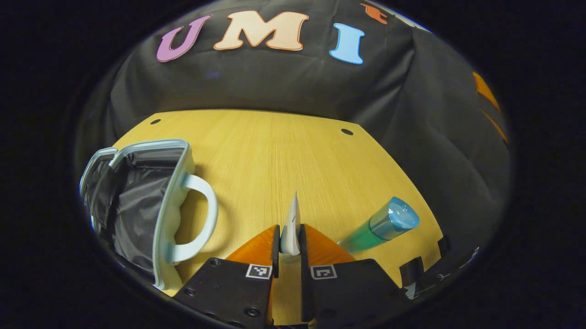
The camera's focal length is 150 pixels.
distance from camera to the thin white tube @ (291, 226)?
0.114 m.
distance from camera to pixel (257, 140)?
0.388 m.
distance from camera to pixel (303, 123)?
0.529 m.
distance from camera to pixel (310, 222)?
0.224 m.
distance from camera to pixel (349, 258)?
0.074 m.
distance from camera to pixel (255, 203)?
0.238 m.
